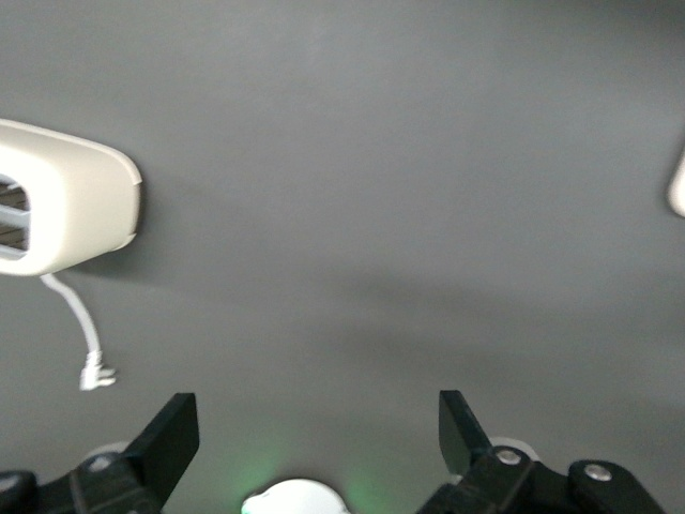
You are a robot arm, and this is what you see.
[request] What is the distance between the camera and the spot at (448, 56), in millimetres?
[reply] About 495 mm
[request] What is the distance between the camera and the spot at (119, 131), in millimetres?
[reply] About 534 mm
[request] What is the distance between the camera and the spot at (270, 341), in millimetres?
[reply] About 606 mm
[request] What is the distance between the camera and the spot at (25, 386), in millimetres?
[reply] About 645 mm
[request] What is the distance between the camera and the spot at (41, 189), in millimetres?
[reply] About 392 mm
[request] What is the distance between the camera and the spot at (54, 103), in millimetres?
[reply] About 528 mm
